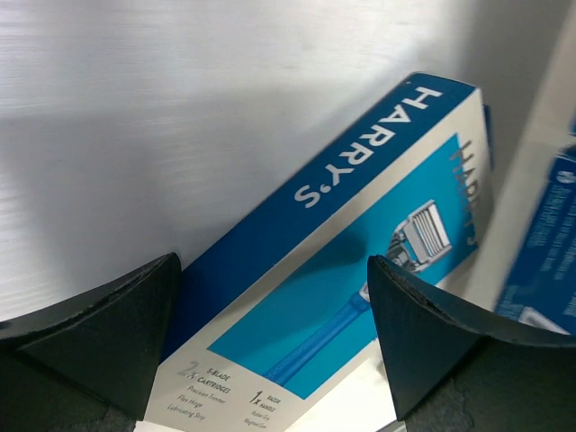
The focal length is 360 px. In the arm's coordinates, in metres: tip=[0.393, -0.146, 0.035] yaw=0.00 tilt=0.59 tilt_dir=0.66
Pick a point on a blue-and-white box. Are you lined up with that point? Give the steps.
Blue-and-white box: pixel (273, 324)
Spot straight below the gripper: (274, 260)
Gap right in the image ~ -0.006 m
Gap up in the image ~ -0.025 m
Image right, in the arm's axes = (cos(yaw), sin(yaw)) = (cos(0.00), sin(0.00)) = (1.000, 0.000)
Image up, in the arm's axes = (-sin(yaw), cos(yaw)) = (0.000, 1.000)
Move = gap right * image right + gap up * image up = -0.006 * (1.000, 0.000) + (-0.025) * (0.000, 1.000) = (-0.006, -0.025) m
Target = tip + move = (0.393, -0.146) + (-0.006, -0.025) = (0.387, -0.171) m
Distance to move = sqrt((-0.006)**2 + (-0.025)**2) = 0.026 m
Lined up (within 0.02 m)? 0.026 >= 0.02, so no
